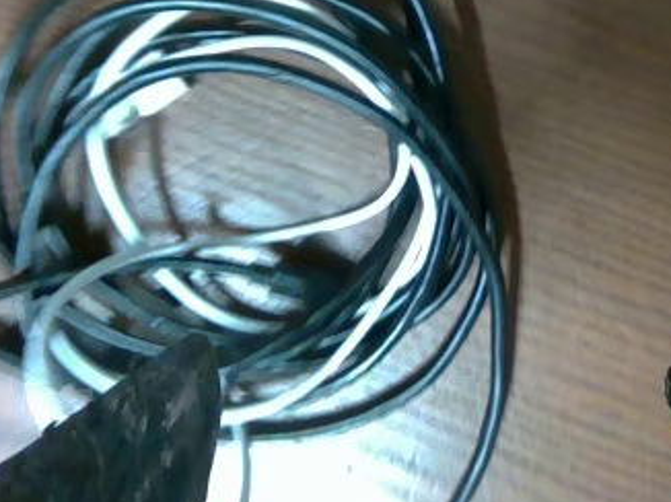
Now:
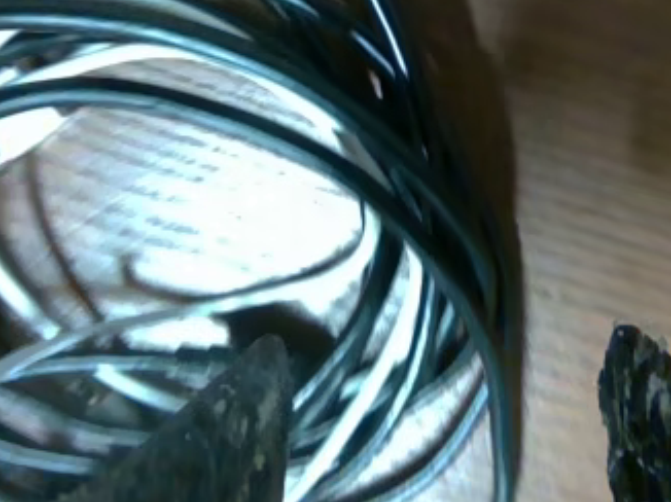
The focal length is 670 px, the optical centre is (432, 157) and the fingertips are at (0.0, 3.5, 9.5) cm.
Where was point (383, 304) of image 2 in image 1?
[398, 238]
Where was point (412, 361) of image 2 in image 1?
[419, 282]
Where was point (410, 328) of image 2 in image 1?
[421, 251]
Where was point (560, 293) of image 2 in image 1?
[548, 242]
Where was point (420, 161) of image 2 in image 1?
[445, 133]
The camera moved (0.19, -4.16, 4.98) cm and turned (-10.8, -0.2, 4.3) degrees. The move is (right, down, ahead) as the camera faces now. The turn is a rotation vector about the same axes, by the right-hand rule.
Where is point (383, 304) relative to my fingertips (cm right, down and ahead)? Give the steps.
Same point in image 1: (398, 238)
Lens distortion: small
Without the rotation = (398, 238) rotated by (10.8, 0.2, -4.3) degrees = (402, 114)
Parallax in y = 114 - 304 = -190 px
Pixels from centre = 114 - 157 = -43 px
Depth = (focal length × move down - pixels from centre × move ahead) / parallax = (670 × (-4.16) - (-43) × 4.98) / (-190) = (-2787.2 - (-214.14)) / (-190) = -2573.06 / (-190) = 13.5 cm
Right of the camera = (x - centre x) × depth / focal length = (383 - 432) × 13.5 / 670 = -1.0 cm
Down from the camera = (y - centre y) × depth / focal length = (304 - 157) × 13.5 / 670 = 3.0 cm
From the fingertips = (right, down, depth) - fingertips = (-1.0, 3.0, 13.5) - (0.0, 3.5, 9.5) = (-1.0, -0.5, 4.0) cm
Is that point where the fingertips would close? no
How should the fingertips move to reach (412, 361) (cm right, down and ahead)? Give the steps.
Same point in image 1: (419, 282)
Lens distortion: small
Without the rotation = (419, 282) rotated by (10.8, 0.2, -4.3) degrees = (426, 155)
Parallax in y = 155 - 361 = -206 px
Pixels from centre = 155 - 157 = -2 px
Depth = (focal length × move down - pixels from centre × move ahead) / parallax = (670 × (-4.16) - (-2) × 4.98) / (-206) = (-2787.2 - (-9.96)) / (-206) = -2777.24 / (-206) = 13.5 cm
Right of the camera = (x - centre x) × depth / focal length = (412 - 432) × 13.5 / 670 = -0.4 cm
Down from the camera = (y - centre y) × depth / focal length = (361 - 157) × 13.5 / 670 = 4.1 cm
From the fingertips = (right, down, depth) - fingertips = (-0.4, 4.1, 13.5) - (0.0, 3.5, 9.5) = (-0.4, 0.6, 4.0) cm
Is that point where the fingertips would close? no
